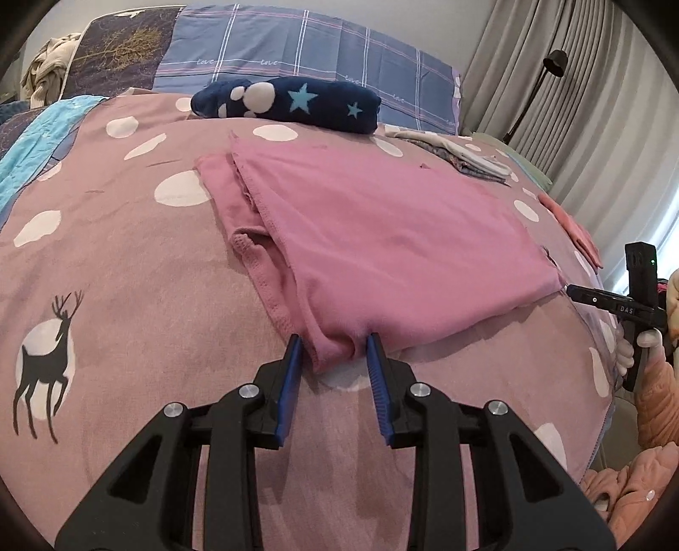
range to the spot at 231,421 - 0.061 m
estimated depth of the spot at 312,125 - 0.403 m
the spot at 365,336 depth (from camera) - 0.125 m
sensor-to-spot at 351,210 distance - 0.201 m
estimated depth of the spot at 487,219 - 0.292 m
the spot at 528,329 depth (from camera) - 0.183 m
